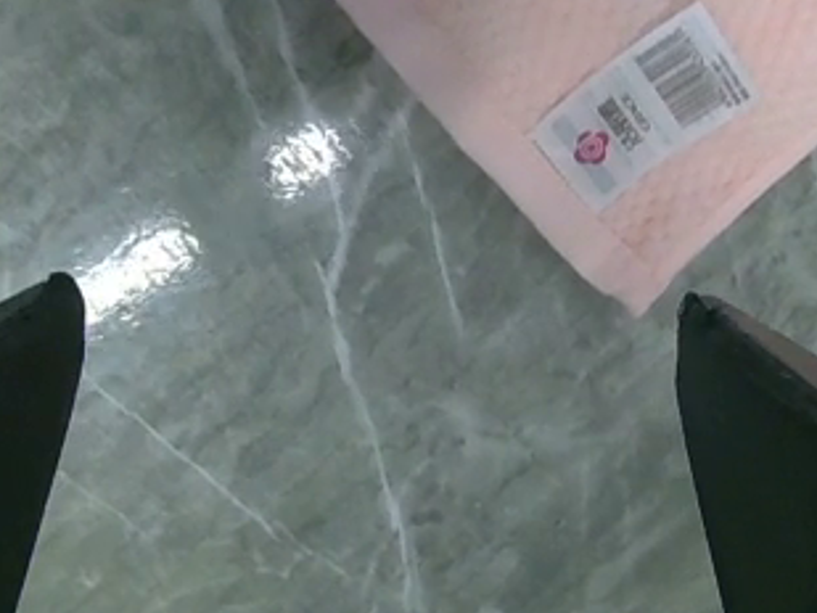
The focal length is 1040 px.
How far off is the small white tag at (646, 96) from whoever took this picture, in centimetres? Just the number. 25.2
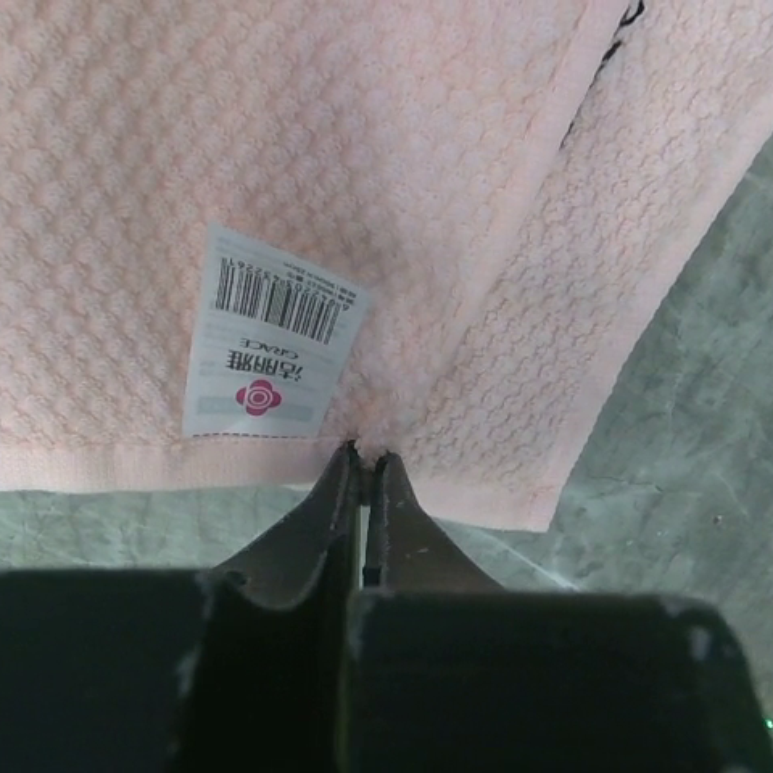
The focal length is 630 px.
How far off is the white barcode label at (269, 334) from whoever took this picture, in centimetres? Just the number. 13.3
